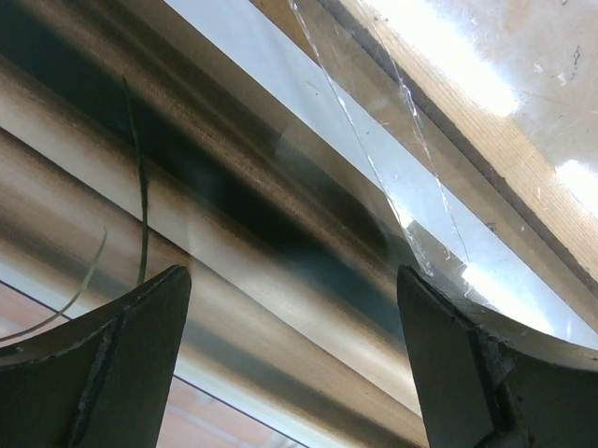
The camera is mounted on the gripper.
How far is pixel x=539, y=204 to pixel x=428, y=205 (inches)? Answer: 1.5 in
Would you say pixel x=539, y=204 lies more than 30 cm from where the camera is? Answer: no
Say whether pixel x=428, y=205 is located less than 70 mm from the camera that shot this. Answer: no
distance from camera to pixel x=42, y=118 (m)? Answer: 0.126 m
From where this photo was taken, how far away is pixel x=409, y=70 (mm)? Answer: 122 mm
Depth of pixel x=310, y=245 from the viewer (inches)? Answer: 6.1 in
